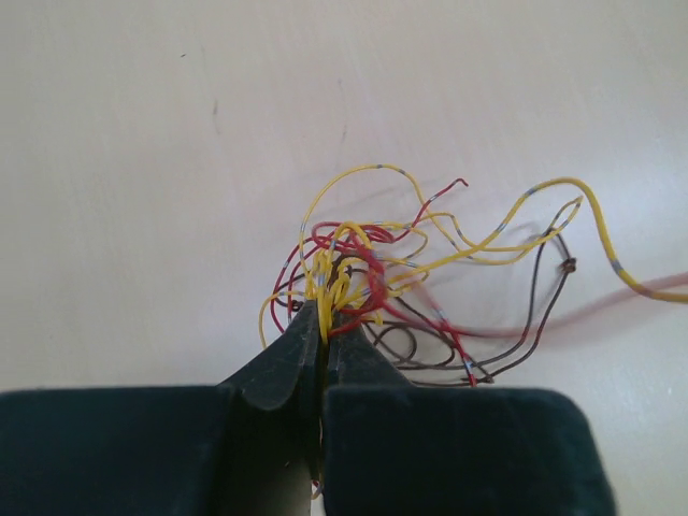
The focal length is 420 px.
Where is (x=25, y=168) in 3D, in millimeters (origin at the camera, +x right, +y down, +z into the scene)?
(-200, -60, 259)

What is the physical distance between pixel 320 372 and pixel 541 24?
24.5cm

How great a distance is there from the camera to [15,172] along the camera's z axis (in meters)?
0.259

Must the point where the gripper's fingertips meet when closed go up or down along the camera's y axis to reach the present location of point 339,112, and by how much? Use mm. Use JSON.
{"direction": "up", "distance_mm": 104}

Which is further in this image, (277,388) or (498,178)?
(498,178)

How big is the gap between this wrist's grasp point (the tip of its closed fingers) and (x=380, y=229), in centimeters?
9.4

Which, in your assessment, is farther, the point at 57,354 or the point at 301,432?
the point at 57,354

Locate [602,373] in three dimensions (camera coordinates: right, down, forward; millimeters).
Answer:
(133, 57, 217)

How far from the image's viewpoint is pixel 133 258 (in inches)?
9.71

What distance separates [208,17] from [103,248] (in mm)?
155

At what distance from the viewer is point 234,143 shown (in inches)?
9.73

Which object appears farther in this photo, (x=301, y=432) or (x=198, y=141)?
(x=198, y=141)

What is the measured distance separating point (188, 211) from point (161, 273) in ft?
0.130

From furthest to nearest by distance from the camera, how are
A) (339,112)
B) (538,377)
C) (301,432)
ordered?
(339,112) → (538,377) → (301,432)

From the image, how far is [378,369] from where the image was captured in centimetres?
8.6

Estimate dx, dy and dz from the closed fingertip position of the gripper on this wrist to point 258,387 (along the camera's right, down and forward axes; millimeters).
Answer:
(-10, 6, -74)

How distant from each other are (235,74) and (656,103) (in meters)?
0.238

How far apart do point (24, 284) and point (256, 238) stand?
0.147 metres

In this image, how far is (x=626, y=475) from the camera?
21.2 cm

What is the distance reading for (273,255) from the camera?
0.239 metres

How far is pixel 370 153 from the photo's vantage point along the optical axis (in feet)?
0.784

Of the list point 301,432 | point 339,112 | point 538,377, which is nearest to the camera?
point 301,432

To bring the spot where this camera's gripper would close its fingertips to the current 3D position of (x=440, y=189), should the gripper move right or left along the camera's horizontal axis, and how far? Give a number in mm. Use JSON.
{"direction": "right", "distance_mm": 58}

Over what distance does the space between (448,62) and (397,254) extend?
0.375 feet

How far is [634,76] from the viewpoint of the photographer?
9.02 inches

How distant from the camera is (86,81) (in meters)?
0.260

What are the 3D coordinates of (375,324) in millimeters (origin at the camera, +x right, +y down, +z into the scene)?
(16, 32, 228)
